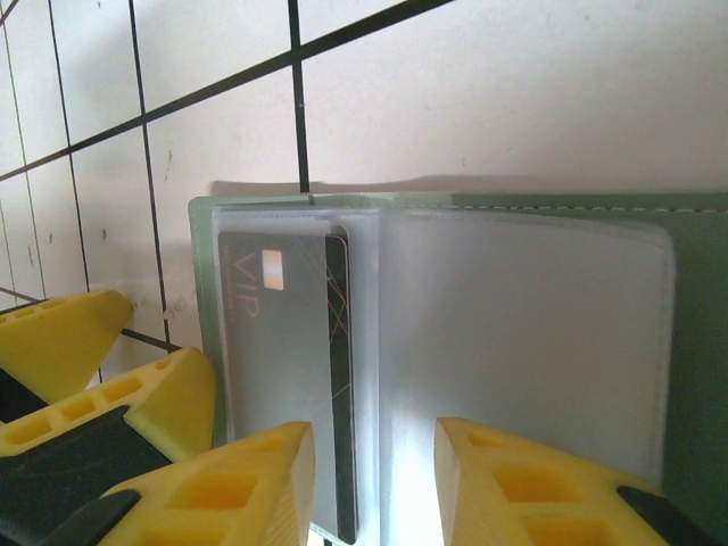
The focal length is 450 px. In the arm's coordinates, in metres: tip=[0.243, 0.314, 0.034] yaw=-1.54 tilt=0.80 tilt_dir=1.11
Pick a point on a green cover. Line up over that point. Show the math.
Green cover: pixel (694, 216)
Where the gripper would land: (422, 417)
Error right in the image ≈ 0.049 m
Error up in the image ≈ 0.045 m
Image right, in the arm's axes = (cos(yaw), sin(yaw)) = (cos(-1.54), sin(-1.54)) = (0.031, -1.000)
Image up, in the arm's axes = (-sin(yaw), cos(yaw)) = (1.000, 0.031)
Move = error right × image right + error up × image up = 0.049 × (0.031, -1.000) + 0.045 × (1.000, 0.031) = (0.047, -0.048) m
Target = tip + move = (0.243, 0.314) + (0.047, -0.048) = (0.290, 0.266) m
Distance to move = √(0.047² + (-0.048)²) = 0.067 m
Lined up already (within 0.02 m)? 0.067 ≥ 0.02, so no
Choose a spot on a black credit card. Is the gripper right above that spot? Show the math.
Black credit card: pixel (284, 283)
Where the gripper would land: (422, 417)
Error right in the image ≈ -0.044 m
Error up in the image ≈ 0.028 m
Image right, in the arm's axes = (cos(yaw), sin(yaw)) = (cos(-1.54), sin(-1.54)) = (0.031, -1.000)
Image up, in the arm's axes = (-sin(yaw), cos(yaw)) = (1.000, 0.031)
Move = error right × image right + error up × image up = -0.044 × (0.031, -1.000) + 0.028 × (1.000, 0.031) = (0.027, 0.045) m
Target = tip + move = (0.243, 0.314) + (0.027, 0.045) = (0.270, 0.359) m
Distance to move = √(0.027² + 0.045²) = 0.052 m
Lined up (within 0.02 m)? 0.052 ≥ 0.02, so no
